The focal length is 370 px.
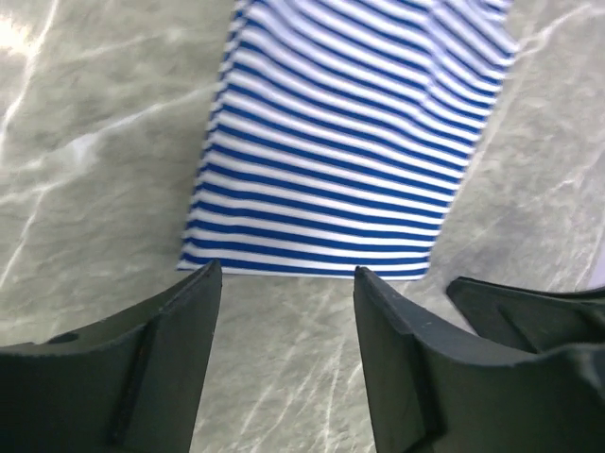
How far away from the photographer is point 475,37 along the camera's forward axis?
25.4cm

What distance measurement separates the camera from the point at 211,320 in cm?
13.2

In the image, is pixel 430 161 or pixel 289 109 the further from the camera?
pixel 430 161

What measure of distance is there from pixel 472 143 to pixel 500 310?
0.130 m

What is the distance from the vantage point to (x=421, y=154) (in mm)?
261

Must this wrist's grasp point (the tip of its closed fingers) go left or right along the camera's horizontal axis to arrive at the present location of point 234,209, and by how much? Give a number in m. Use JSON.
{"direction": "left", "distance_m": 0.030}

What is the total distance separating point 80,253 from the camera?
172mm

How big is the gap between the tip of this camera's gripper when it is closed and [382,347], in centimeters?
6.1

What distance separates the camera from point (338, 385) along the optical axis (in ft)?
1.005

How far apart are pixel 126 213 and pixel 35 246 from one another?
0.130 ft

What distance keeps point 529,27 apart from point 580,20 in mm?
88

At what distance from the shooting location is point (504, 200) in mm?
368

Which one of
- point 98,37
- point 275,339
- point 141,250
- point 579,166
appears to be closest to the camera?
point 98,37

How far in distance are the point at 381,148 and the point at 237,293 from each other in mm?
130

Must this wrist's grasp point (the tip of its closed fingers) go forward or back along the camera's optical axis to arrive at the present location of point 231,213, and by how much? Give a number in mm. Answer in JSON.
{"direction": "forward", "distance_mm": 54}

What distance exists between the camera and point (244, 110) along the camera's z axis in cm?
19.3

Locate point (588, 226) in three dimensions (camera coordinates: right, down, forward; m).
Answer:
(0.407, -0.003, 0.519)

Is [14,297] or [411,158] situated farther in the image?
[411,158]

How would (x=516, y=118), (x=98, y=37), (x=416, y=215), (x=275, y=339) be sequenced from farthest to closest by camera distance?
(x=516, y=118) > (x=416, y=215) > (x=275, y=339) > (x=98, y=37)

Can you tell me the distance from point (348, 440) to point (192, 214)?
267 mm

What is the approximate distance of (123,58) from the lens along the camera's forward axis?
15.9 centimetres

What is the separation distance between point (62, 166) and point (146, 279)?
6.7cm

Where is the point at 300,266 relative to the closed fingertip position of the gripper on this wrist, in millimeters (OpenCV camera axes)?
(5, 7, 92)

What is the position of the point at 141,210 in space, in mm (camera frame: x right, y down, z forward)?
(-79, -9, 181)

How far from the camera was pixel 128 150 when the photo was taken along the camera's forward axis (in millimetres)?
170

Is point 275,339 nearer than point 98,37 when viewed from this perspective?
No

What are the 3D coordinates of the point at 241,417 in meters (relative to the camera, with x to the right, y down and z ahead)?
(-0.042, 0.132, 0.257)
